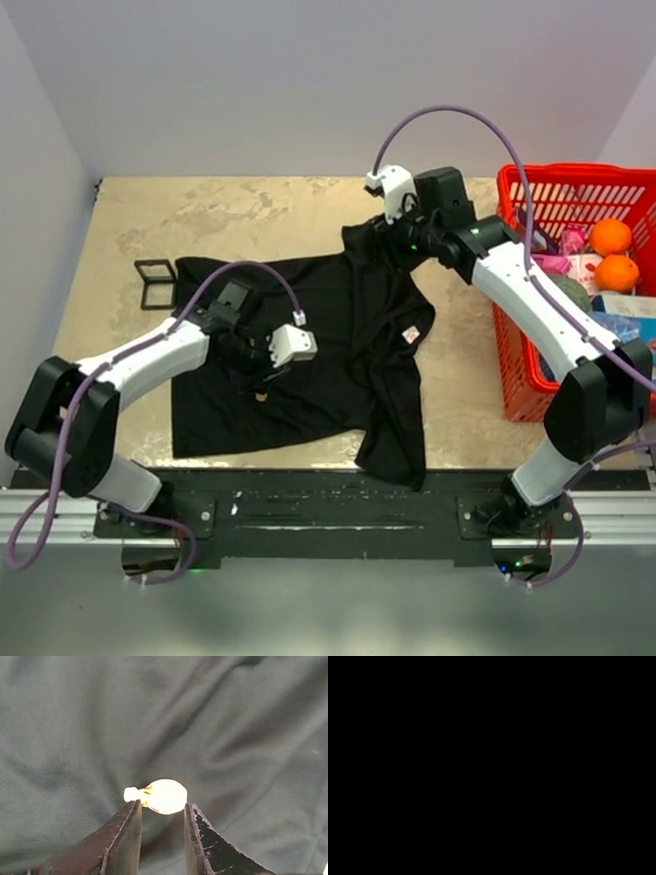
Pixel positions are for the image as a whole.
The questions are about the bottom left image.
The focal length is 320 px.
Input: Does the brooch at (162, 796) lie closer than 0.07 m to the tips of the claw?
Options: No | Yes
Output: Yes
